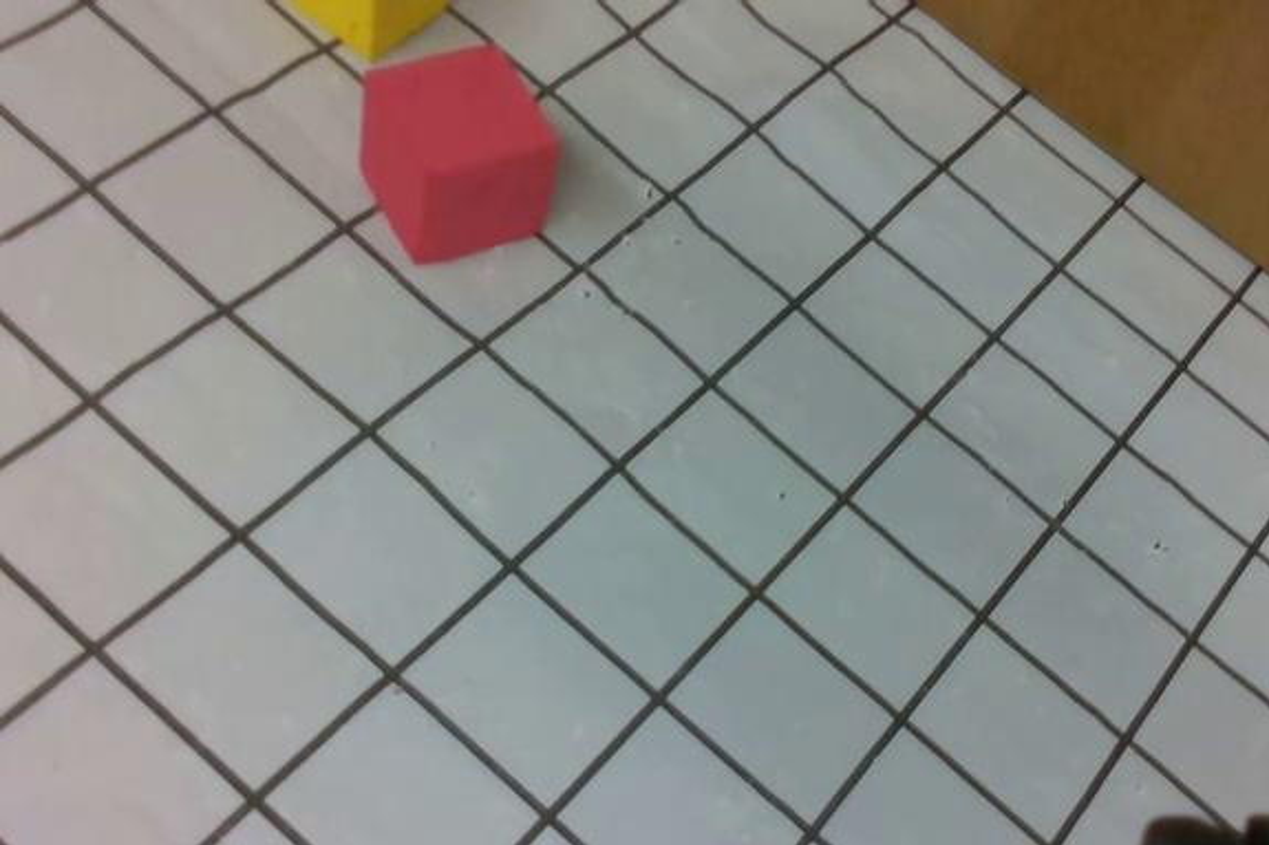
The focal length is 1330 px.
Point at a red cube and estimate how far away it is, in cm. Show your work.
Pixel: (457, 137)
Edge pixels: (437, 55), (481, 249)
Size in pixels = √((481 − 437)² + (249 − 55)²) = 199 px
True size ≈ 4.9 cm
Depth = focal length × true size ÷ size in pixels = 1330 × 4.9 ÷ 199 = 32.7 cm
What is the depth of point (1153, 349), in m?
0.403
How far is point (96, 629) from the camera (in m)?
0.284
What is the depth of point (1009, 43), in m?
0.423
